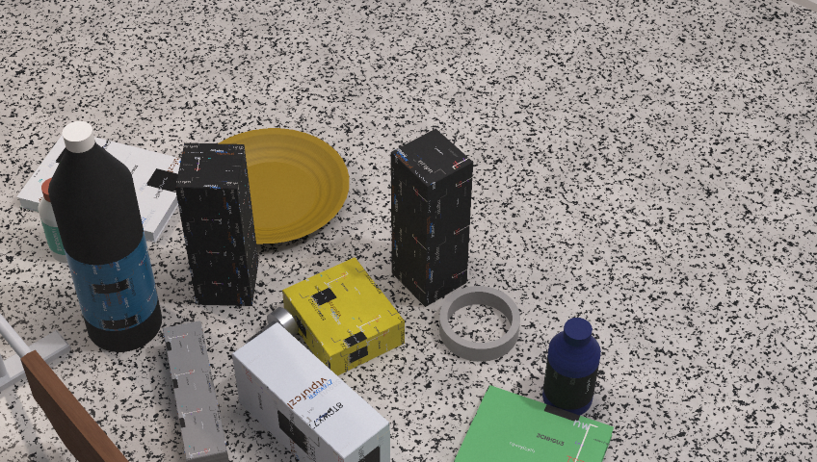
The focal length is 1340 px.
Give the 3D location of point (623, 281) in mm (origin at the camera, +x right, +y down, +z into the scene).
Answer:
(261, 61, 1632)

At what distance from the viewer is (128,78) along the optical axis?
6.161ft

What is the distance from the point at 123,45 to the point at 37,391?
71.9 cm

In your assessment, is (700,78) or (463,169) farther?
(700,78)

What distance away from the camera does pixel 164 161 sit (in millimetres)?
1742

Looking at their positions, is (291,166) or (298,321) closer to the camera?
(298,321)

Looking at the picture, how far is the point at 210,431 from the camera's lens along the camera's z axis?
1437 mm

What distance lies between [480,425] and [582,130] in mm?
510

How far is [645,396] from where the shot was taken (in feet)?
4.982

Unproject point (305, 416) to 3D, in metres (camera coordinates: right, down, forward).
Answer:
(-0.106, 0.191, 1.387)

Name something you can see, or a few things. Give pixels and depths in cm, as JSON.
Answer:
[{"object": "bottle", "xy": [571, 368], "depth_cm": 143.4}]

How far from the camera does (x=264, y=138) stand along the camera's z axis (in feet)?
5.814

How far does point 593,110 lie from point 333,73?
0.366 meters

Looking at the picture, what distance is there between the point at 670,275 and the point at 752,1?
568mm

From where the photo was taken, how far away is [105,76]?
188.0cm

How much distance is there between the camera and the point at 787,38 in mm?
1941

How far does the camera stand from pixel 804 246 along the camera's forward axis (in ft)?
5.481

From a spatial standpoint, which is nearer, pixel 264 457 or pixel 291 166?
pixel 264 457
